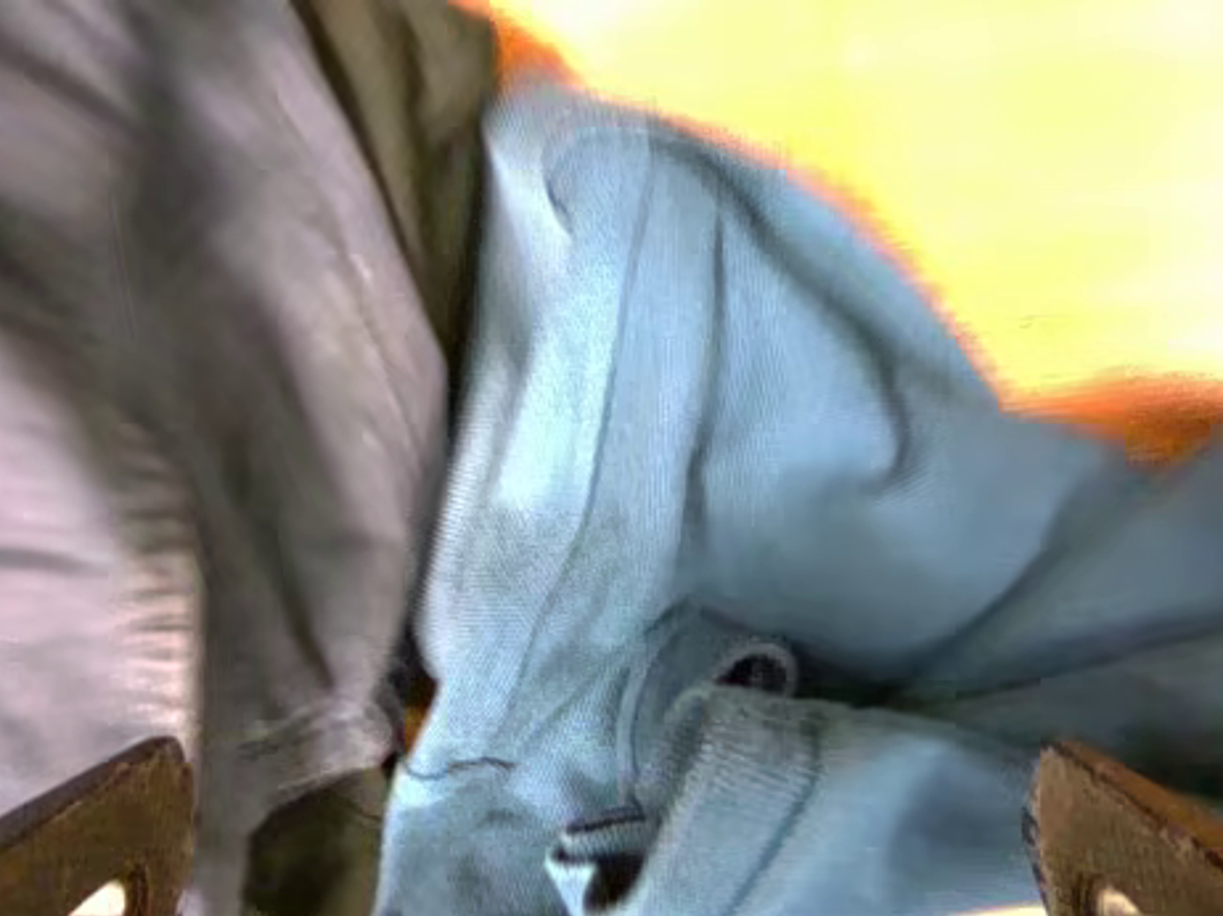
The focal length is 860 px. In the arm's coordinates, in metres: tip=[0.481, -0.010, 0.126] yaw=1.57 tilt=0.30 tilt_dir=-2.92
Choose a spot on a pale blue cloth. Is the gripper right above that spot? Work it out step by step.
Pale blue cloth: pixel (808, 583)
Where the gripper would land: (646, 551)
Offset right in the image ≈ 0.040 m
Offset up in the image ≈ -0.010 m
Image right, in the arm's axes = (cos(yaw), sin(yaw)) = (cos(1.57), sin(1.57)) = (0.001, 1.000)
Image up, in the arm's axes = (-sin(yaw), cos(yaw)) = (-1.000, 0.001)
Move = offset right * image right + offset up * image up = 0.040 * (0.001, 1.000) + (-0.010) * (-1.000, 0.001) = (0.010, 0.040) m
Goal = tip + move = (0.481, -0.010) + (0.010, 0.040) = (0.491, 0.030) m
Distance to move = sqrt(0.010^2 + 0.040^2) = 0.041 m
Lined up (within 0.02 m)? 0.041 >= 0.02, so no
